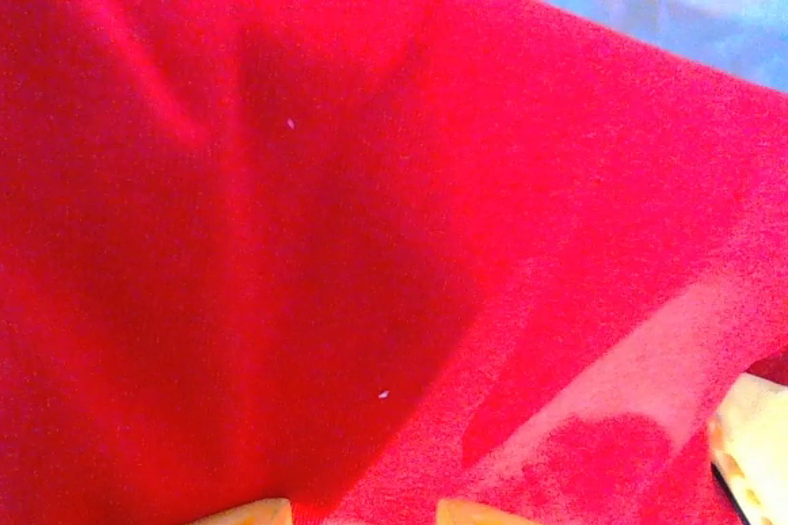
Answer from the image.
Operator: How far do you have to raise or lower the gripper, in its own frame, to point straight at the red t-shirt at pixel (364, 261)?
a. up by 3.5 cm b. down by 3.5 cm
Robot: a
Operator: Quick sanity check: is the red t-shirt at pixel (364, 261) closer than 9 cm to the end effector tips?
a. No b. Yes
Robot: b
